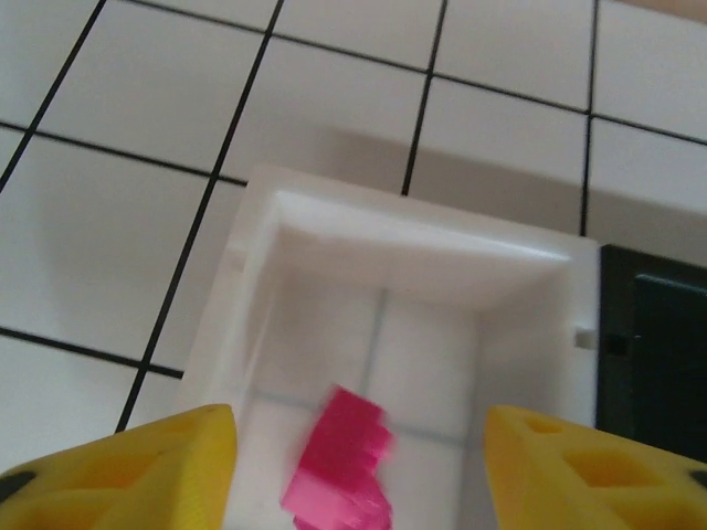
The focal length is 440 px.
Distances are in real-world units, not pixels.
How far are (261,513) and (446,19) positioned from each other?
0.966 ft

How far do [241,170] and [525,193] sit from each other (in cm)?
15.5

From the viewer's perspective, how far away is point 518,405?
0.160m

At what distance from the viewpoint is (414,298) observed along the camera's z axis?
212 millimetres

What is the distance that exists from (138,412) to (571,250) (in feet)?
0.614

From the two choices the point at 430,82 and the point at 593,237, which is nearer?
the point at 593,237

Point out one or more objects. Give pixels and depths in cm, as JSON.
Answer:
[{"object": "blurred magenta lego", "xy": [340, 464], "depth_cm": 16.5}]

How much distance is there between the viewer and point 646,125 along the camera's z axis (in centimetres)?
26.3

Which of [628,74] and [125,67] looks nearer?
[125,67]

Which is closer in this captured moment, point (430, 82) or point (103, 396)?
point (103, 396)

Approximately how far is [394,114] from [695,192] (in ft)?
0.592

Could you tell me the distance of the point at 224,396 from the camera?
13.5 cm

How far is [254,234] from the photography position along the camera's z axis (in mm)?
140

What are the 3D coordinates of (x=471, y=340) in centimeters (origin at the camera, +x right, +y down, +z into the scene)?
(5.7, 3.5, 21.0)

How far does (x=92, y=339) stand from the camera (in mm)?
199

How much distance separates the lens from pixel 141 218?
21.8cm

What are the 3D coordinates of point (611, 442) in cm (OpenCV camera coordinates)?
(4.4, 2.9, 7.3)

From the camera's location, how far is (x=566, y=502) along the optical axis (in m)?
0.061
